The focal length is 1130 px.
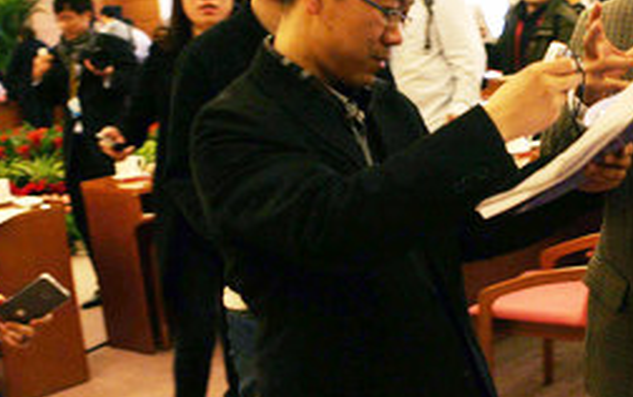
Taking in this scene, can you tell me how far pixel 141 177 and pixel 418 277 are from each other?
4446 millimetres

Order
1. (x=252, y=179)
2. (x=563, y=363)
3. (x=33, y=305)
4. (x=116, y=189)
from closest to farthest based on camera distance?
(x=252, y=179), (x=33, y=305), (x=563, y=363), (x=116, y=189)

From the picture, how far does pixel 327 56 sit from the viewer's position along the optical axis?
1595 millimetres

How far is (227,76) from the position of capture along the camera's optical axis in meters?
2.80

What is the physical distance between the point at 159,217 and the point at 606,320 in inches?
67.6

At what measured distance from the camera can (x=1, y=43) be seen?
66.9ft

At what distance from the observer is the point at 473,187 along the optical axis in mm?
1404

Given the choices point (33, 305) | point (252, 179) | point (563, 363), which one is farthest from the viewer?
point (563, 363)

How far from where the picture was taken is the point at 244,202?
1.51 meters

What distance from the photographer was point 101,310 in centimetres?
646

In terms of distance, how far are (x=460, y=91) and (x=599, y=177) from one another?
11.3 ft

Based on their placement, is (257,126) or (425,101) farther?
(425,101)

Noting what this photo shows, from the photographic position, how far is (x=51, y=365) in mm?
5339

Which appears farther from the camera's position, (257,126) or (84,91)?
(84,91)

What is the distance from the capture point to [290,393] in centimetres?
157

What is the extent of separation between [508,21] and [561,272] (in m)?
3.46

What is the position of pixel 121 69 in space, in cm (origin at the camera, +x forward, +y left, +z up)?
(587, 96, 65)

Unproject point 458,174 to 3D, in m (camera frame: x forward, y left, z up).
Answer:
(1.40, -0.18, 0.03)

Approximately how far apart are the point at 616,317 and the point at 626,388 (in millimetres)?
134

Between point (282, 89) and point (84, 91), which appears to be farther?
point (84, 91)

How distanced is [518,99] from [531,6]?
558 cm

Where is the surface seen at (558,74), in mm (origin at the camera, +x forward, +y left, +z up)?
(1449, -315, 162)

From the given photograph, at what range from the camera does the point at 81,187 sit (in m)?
5.95
